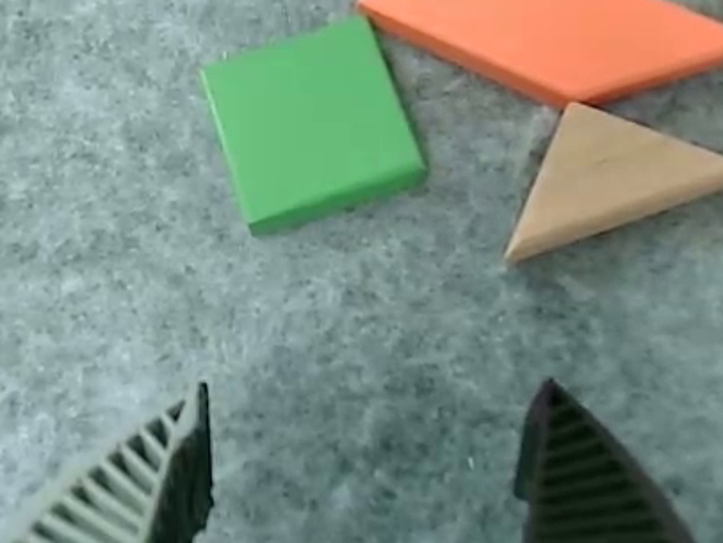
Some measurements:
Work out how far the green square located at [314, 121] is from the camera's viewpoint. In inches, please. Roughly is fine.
Roughly 6in.
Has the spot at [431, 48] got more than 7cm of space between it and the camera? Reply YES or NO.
YES.
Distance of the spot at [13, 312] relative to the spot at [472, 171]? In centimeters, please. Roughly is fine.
Roughly 9cm.
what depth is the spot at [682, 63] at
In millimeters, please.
Roughly 150mm.
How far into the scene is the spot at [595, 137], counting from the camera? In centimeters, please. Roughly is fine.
Roughly 14cm.
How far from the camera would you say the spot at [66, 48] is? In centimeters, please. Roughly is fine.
Roughly 15cm.
